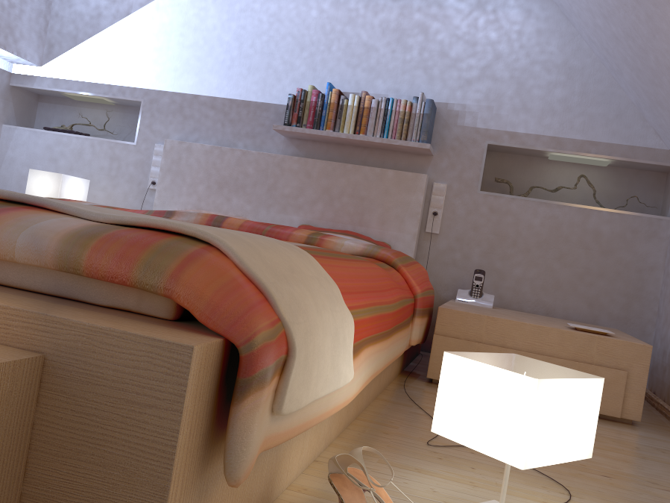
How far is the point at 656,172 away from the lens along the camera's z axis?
3.77 m

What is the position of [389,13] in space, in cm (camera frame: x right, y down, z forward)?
(32, -141, 389)

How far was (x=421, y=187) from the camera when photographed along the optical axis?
370 centimetres

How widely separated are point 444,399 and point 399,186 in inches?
97.3

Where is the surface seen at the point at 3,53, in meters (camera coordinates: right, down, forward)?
(-2.12, -1.26, 4.22)

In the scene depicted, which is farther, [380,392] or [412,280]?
[412,280]

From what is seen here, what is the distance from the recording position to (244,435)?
911 mm

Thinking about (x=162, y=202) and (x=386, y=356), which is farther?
(x=162, y=202)

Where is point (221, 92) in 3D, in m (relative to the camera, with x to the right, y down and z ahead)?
(-0.71, -0.99, 4.13)

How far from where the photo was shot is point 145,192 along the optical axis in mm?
4233

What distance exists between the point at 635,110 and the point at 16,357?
349 centimetres

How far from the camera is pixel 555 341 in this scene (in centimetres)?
271

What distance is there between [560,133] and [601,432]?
1805 mm

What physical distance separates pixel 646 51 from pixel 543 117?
75 centimetres

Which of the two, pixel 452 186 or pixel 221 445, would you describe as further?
pixel 452 186

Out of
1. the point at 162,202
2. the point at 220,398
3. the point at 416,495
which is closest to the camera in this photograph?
the point at 220,398

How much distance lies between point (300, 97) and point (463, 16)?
3.45ft

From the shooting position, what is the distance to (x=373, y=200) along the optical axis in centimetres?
377

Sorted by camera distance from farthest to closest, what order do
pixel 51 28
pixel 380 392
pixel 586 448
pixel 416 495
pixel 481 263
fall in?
pixel 51 28 → pixel 481 263 → pixel 380 392 → pixel 416 495 → pixel 586 448

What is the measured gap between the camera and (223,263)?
998 millimetres

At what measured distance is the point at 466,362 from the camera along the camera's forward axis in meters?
1.33

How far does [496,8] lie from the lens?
3736 millimetres

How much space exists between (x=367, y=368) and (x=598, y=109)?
2.56 m
